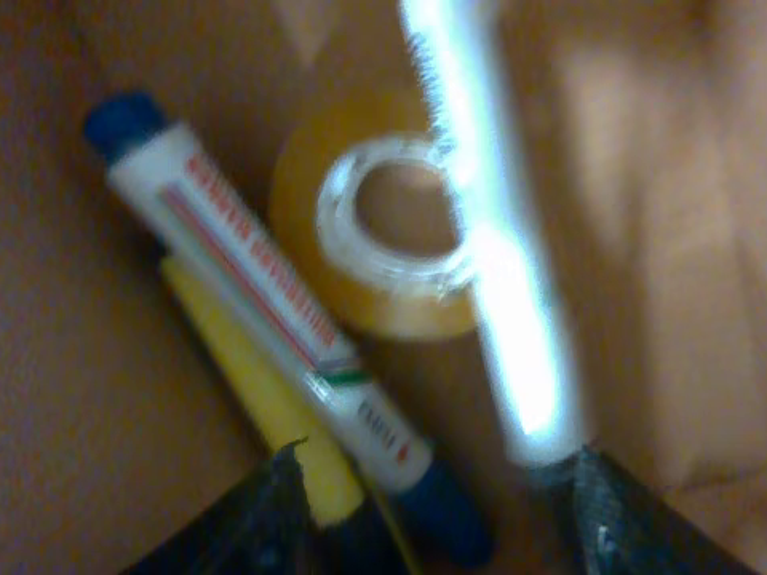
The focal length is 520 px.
<question>How far off are the gripper fingertips from the yellow highlighter @ (358, 540)?</question>
<answer>5.2 centimeters</answer>
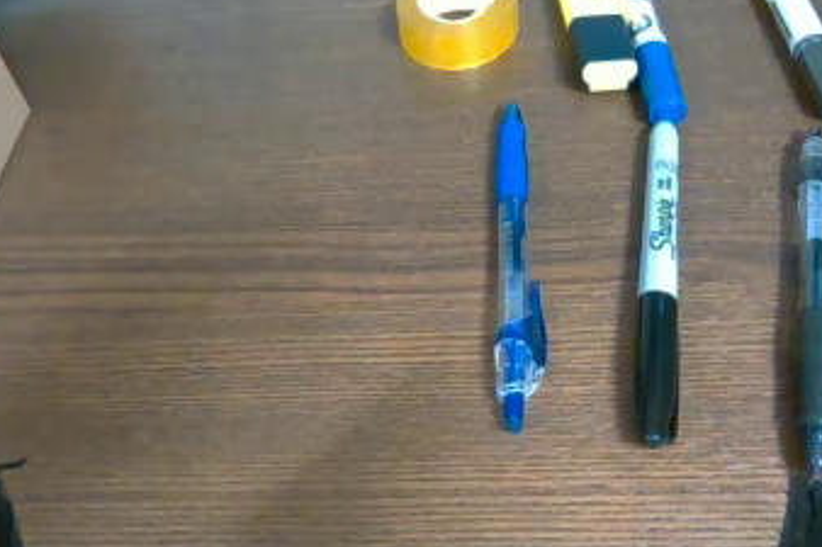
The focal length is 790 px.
<question>How far off are the gripper fingertips from the tape roll @ (455, 3)?</question>
<answer>29.5 centimeters</answer>
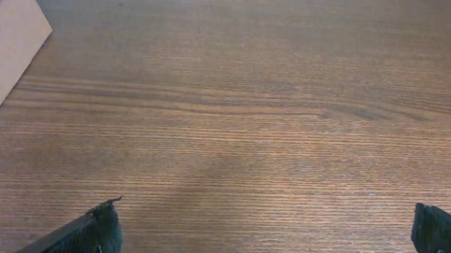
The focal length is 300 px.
<question>How far off are the gripper fingertips from the box @ (12, 27)?</question>
<answer>28.6 centimeters</answer>
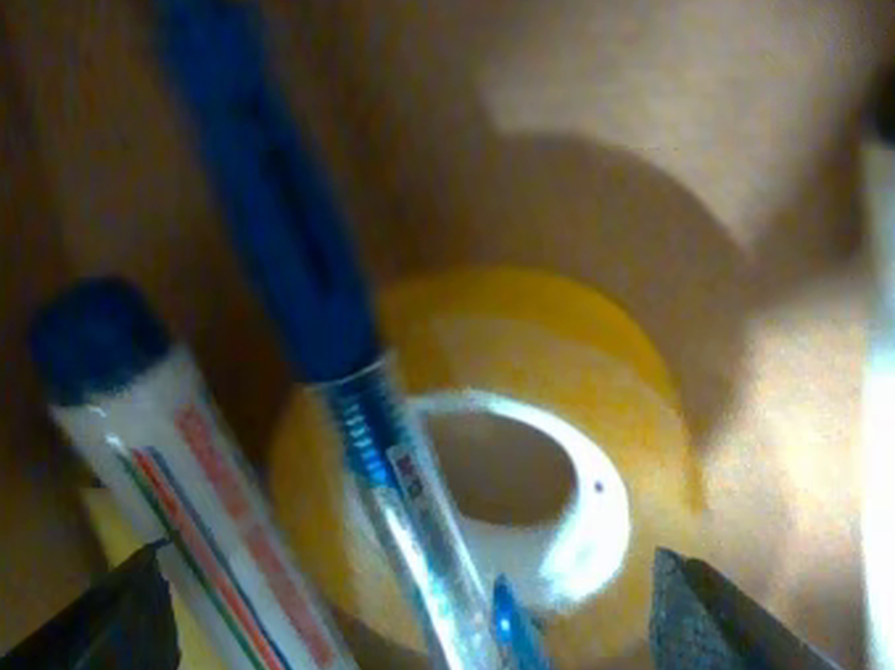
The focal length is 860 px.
<question>How far off are the gripper fingertips from the blue cap @ (96, 331)?</question>
<answer>4.6 centimeters</answer>
